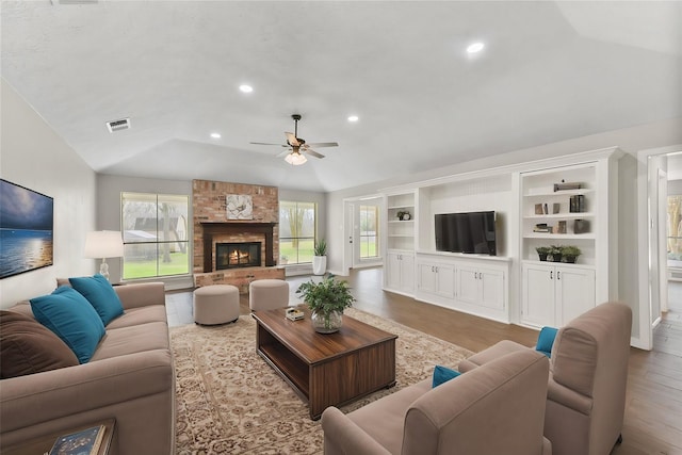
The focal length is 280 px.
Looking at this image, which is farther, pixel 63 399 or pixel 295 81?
pixel 295 81

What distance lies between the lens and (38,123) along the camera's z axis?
286cm

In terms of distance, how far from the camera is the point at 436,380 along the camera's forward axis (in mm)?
1260

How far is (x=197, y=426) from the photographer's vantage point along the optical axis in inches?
81.2

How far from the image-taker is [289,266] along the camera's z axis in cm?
847

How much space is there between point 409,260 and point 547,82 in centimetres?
376

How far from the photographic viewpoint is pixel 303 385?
8.04 ft

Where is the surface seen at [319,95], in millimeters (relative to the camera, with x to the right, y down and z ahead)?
(-271, -1638, 3525)

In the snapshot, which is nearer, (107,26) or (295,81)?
(107,26)

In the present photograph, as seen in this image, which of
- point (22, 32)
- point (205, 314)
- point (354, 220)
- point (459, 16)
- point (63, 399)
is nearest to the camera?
point (63, 399)

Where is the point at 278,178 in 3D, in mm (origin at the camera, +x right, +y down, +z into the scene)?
(-1667, -1311, 7602)

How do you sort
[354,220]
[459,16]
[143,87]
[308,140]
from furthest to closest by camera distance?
[354,220] > [308,140] > [143,87] > [459,16]

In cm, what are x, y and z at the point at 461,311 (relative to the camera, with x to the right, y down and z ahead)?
(206, 143, 484)

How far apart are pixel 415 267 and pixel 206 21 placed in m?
5.03

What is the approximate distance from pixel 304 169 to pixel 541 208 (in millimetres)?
5312

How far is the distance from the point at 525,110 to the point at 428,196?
96.7 inches

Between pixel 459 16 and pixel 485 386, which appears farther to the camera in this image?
pixel 459 16

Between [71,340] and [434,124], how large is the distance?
464 cm

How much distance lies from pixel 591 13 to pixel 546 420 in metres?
3.01

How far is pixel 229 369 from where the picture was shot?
9.43ft

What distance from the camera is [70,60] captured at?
213 centimetres

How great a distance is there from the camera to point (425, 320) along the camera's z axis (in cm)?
438
